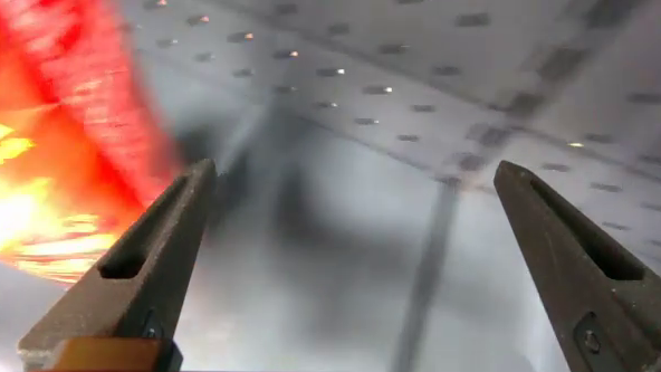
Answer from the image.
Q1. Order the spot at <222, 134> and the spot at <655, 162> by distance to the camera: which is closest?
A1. The spot at <655, 162>

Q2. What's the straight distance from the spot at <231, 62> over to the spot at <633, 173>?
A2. Around 21.5 cm

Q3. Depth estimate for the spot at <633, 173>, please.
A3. Around 17.1 cm

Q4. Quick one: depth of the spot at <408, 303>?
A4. Around 18.6 cm

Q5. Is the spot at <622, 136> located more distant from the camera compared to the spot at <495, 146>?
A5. No

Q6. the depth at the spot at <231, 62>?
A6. Around 21.1 cm

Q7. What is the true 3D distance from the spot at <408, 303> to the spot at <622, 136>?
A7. Around 12.3 cm

